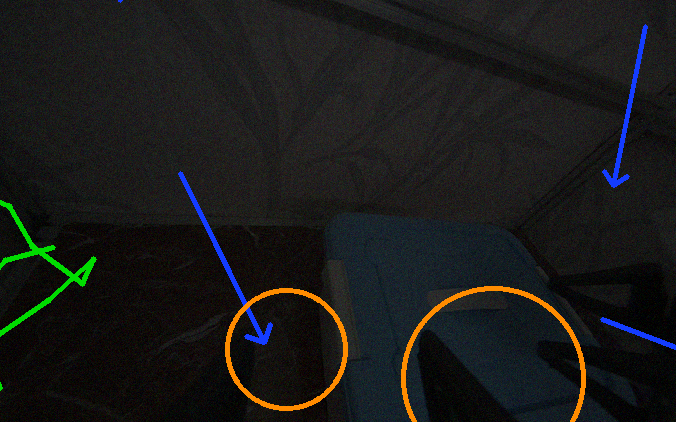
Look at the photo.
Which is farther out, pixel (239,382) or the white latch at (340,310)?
The white latch at (340,310).
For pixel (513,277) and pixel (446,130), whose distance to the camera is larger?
Pixel (446,130).
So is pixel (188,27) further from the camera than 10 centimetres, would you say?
Yes.
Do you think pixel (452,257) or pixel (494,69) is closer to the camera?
Pixel (452,257).
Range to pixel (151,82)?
Approximately 31.8 centimetres.
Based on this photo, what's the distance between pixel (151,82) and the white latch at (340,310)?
Approximately 36.8 centimetres.
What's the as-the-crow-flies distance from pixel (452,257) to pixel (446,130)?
Approximately 27.7 centimetres.
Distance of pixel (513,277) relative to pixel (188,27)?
Approximately 52.4 centimetres.
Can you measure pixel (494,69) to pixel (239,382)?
Approximately 53.9 centimetres.
